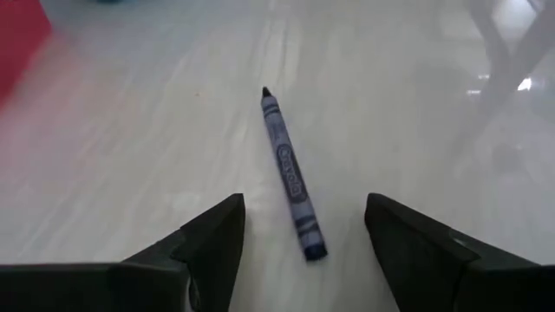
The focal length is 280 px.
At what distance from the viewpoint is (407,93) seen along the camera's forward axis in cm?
15.5

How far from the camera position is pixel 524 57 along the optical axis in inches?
6.61

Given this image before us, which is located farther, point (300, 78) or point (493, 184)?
point (300, 78)

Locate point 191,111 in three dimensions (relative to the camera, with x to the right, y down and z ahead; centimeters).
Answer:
(-4.9, -2.6, 15.5)

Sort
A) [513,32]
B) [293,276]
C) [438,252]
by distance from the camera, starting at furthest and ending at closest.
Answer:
1. [513,32]
2. [293,276]
3. [438,252]

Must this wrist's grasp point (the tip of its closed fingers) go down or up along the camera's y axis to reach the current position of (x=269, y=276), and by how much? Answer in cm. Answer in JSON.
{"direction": "down", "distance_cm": 2.5}

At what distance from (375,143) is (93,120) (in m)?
0.152

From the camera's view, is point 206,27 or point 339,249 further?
point 206,27

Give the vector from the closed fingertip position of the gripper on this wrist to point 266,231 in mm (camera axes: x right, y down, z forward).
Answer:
(-16, 11, 5)

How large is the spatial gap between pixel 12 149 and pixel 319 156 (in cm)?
15.9

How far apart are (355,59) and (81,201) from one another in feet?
0.545

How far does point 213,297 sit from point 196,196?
6.0cm

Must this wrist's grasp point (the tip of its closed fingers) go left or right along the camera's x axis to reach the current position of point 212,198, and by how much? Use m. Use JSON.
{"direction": "left", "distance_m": 0.040}

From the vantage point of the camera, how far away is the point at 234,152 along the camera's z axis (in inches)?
5.43

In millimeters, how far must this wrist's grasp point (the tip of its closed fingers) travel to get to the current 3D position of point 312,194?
14

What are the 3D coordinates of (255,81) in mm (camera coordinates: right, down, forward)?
(-14, -46, 166)

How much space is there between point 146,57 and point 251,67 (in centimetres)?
7.2

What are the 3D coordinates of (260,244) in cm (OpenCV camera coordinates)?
(-0.8, 3.4, 11.2)

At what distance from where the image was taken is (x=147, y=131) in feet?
0.486

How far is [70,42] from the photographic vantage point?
0.198m

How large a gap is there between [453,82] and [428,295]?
0.438 feet

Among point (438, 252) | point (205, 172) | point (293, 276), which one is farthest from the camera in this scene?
point (205, 172)

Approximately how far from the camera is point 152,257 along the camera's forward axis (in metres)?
0.060

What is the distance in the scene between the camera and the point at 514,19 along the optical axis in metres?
0.192

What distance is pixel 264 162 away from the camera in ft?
0.440

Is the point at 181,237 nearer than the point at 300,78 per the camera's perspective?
Yes

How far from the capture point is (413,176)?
0.125 metres
